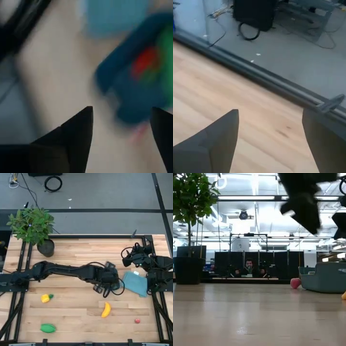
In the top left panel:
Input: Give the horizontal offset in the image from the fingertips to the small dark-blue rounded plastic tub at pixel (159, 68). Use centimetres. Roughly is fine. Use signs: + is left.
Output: -6
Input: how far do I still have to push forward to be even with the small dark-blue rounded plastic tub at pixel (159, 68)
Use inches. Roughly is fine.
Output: 5
